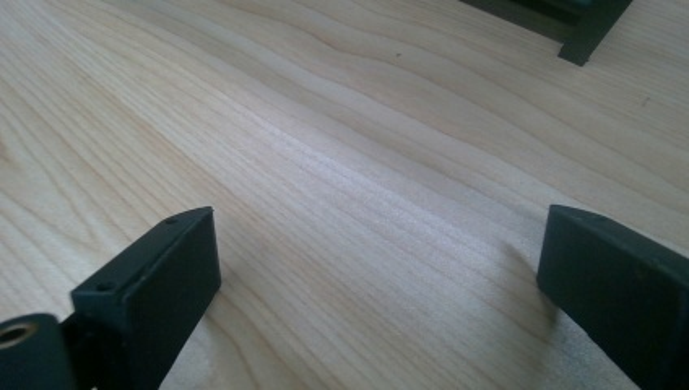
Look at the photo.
Given the spot at pixel column 437, row 251 and the spot at pixel column 433, row 36, return the one closer to the camera.
(A) the spot at pixel column 433, row 36
(B) the spot at pixel column 437, row 251
B
